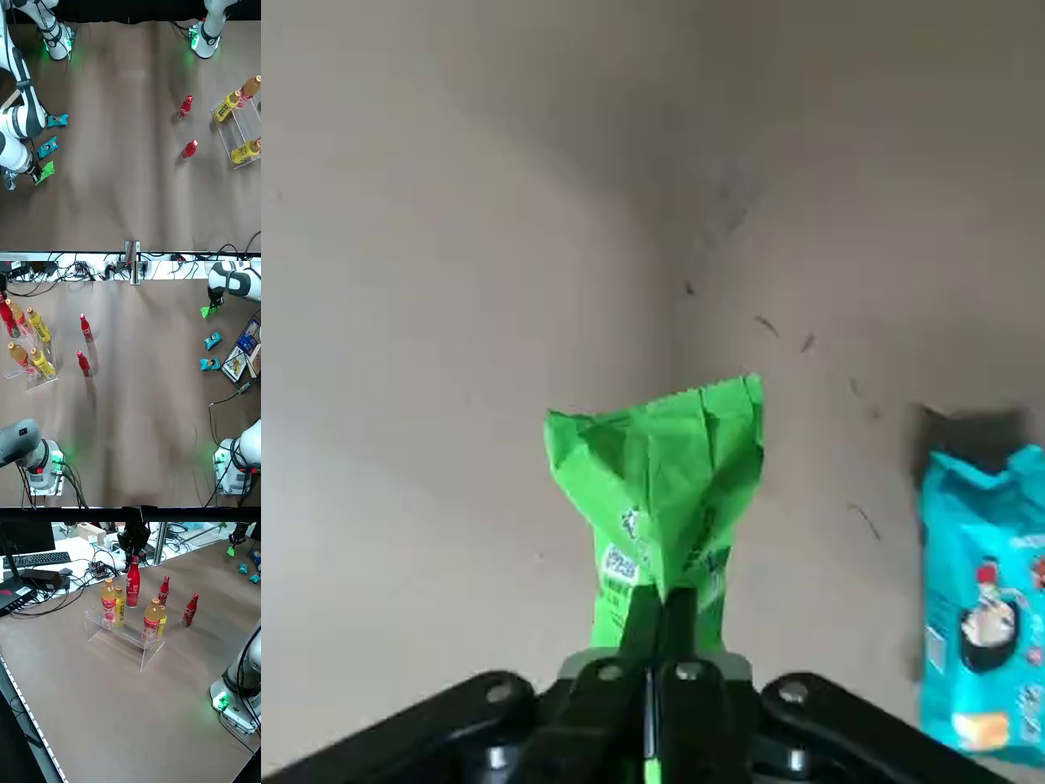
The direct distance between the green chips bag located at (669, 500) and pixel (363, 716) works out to 0.230 m.
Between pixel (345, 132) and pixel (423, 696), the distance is 0.249 m.
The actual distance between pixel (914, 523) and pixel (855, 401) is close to 0.061 m.
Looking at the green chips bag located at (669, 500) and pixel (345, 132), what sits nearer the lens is the green chips bag located at (669, 500).
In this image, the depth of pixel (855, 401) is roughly 0.269 m.
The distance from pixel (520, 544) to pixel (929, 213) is 0.229 m.
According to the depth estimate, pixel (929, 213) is 0.263 m from the camera.
